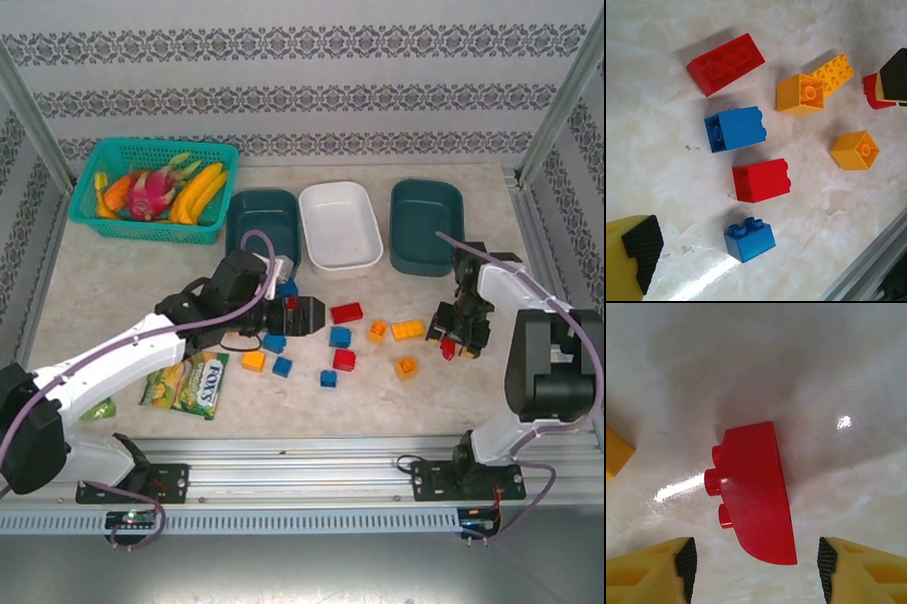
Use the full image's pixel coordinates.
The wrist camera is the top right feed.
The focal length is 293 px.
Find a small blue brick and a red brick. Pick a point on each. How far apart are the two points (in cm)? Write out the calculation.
Small blue brick: pixel (749, 239), depth: about 23.3 cm
Red brick: pixel (760, 180), depth: about 24.7 cm
Offset across the image: about 4.6 cm
Depth offset = 24.7 - 23.3 = 1.4 cm
Distance = sqrt(offset across the image^2 + depth offset^2) = sqrt(4.6^2 + 1.4^2) = 4.8 cm
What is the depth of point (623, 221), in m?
0.09
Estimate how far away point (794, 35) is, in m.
0.34
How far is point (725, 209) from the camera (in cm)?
25.7
